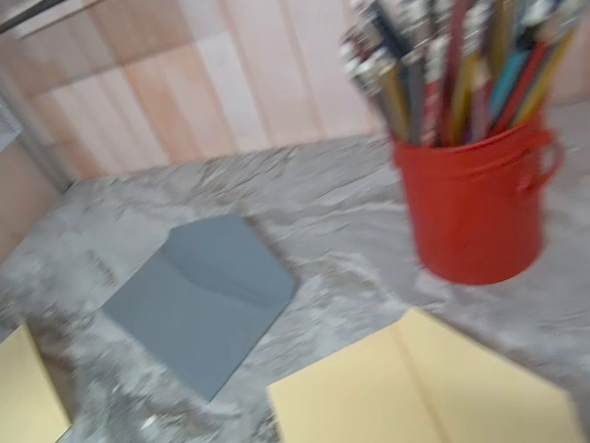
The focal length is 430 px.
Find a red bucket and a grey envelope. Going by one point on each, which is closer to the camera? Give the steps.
Red bucket: at (474, 186), depth: about 26.9 cm
Grey envelope: at (212, 288), depth: about 46.5 cm
Comparison: 26.9 < 46.5
Closer: red bucket
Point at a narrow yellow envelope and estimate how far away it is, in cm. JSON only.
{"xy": [5, 409], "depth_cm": 47.7}
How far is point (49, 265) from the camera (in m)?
0.678
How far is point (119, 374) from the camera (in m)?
0.439
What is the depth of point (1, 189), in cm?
78.5
